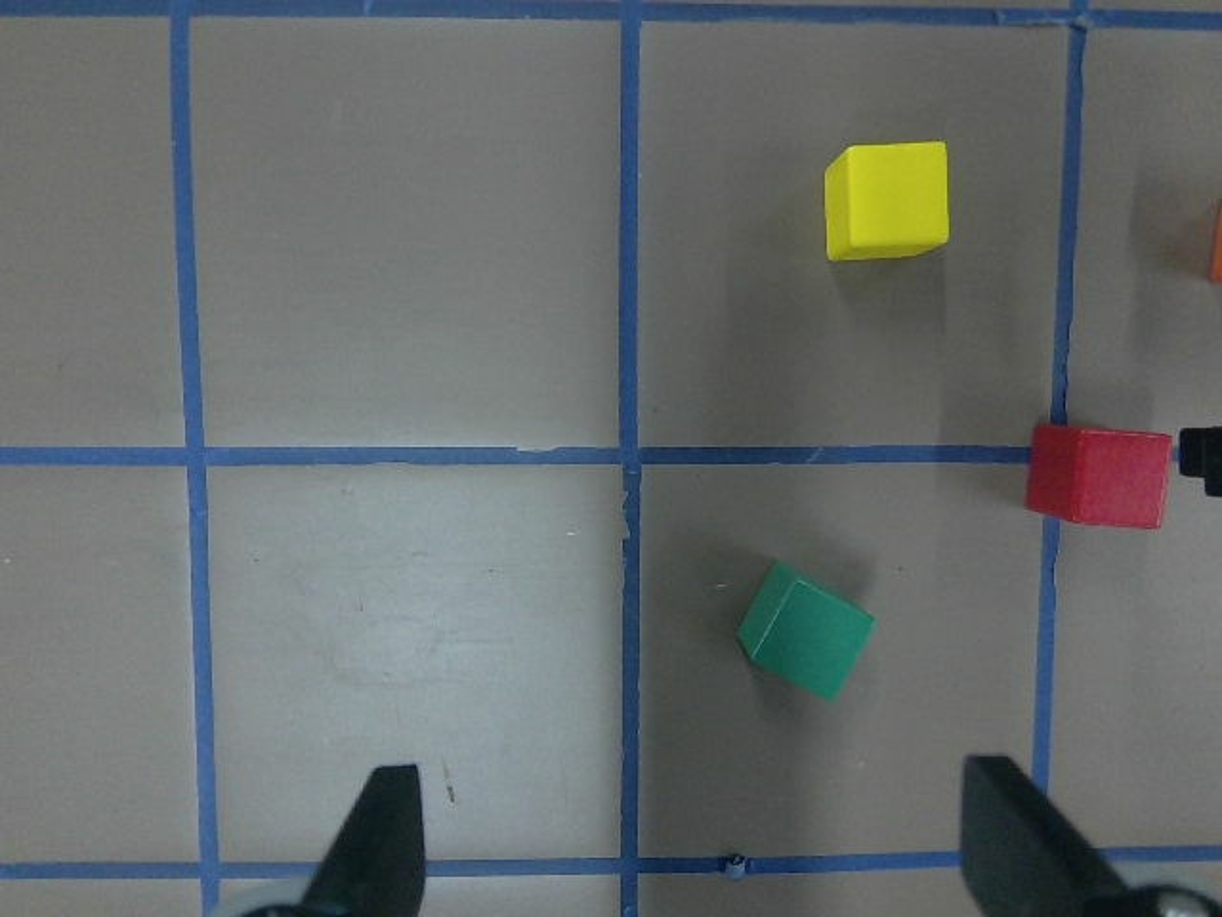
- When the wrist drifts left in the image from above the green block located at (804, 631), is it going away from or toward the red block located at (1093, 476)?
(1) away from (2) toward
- 1
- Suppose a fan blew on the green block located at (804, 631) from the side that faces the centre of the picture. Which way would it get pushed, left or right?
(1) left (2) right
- 2
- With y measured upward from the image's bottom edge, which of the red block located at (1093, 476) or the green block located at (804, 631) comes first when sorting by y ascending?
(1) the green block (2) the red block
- 1
